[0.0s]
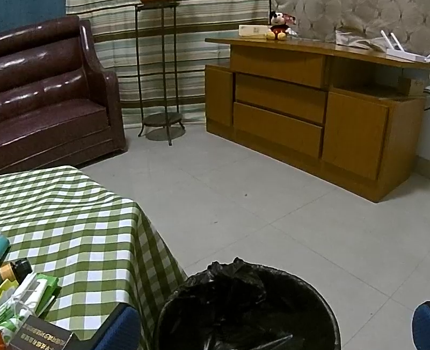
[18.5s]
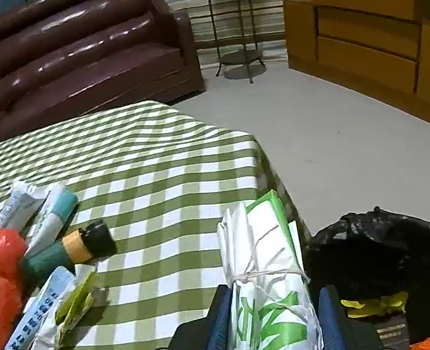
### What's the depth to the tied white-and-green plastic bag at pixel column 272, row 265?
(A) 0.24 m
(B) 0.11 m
B

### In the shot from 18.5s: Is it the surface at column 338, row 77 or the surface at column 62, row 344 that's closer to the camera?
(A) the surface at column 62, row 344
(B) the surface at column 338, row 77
A

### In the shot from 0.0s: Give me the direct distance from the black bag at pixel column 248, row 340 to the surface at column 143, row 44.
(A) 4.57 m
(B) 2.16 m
B

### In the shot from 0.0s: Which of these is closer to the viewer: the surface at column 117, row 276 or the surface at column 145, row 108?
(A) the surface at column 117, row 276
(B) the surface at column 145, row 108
A

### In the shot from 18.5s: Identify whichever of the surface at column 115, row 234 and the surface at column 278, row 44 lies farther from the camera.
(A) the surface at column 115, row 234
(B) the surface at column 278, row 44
B

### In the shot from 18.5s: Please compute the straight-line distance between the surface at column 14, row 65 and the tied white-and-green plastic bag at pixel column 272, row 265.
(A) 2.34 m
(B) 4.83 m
A

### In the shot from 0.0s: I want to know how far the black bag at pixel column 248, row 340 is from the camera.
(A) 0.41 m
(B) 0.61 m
A

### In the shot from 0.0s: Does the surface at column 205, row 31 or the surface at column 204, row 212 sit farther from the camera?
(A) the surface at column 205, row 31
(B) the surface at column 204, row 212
A

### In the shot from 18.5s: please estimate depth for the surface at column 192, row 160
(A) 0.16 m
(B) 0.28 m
B

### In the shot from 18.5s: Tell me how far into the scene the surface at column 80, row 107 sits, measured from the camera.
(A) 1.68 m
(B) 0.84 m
A

